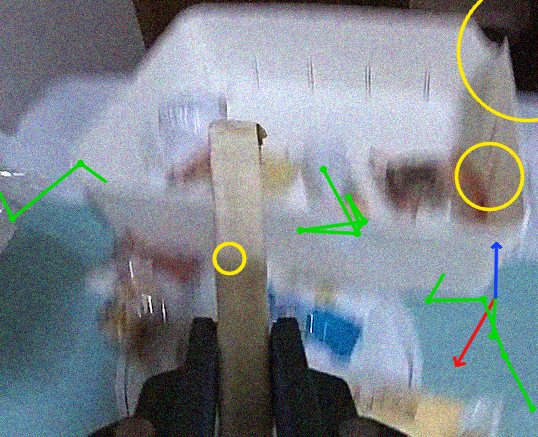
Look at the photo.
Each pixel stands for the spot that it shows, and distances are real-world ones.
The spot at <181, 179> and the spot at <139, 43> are 1498 mm apart.
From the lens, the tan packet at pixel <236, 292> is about 116 mm away.
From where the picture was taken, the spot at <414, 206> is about 385 mm away.
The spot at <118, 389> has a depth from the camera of 326 mm.
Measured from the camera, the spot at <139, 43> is 1712 mm away.
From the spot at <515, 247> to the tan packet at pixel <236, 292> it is 315 mm.
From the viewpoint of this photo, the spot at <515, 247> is 360 mm away.
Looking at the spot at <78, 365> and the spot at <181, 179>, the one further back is the spot at <181, 179>.
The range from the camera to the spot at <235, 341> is 111 mm.
